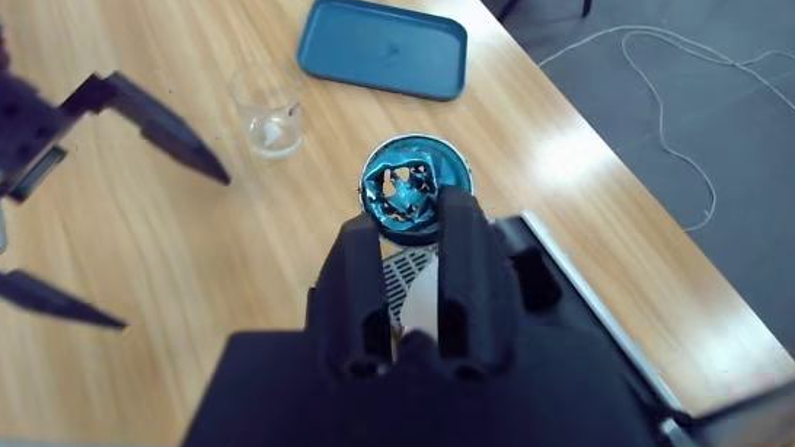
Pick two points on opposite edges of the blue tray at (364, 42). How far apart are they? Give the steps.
True size ≈ 23.6 cm
Opposite edges: (305, 31), (464, 63)
Size in the image = √((464 - 305)² + (63 - 31)²) = 162 px
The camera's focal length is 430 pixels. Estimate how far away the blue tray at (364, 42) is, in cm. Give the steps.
Distance = focal length · true size / size in the image = 430 · 23.6 / 162 = 62.6 cm
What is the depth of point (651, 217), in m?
0.57
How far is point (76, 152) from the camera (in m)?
0.48
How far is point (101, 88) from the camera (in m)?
0.23
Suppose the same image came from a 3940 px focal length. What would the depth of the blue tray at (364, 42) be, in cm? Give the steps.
Distance = focal length · true size / size in the image = 3940 · 23.6 / 162 = 574.0 cm
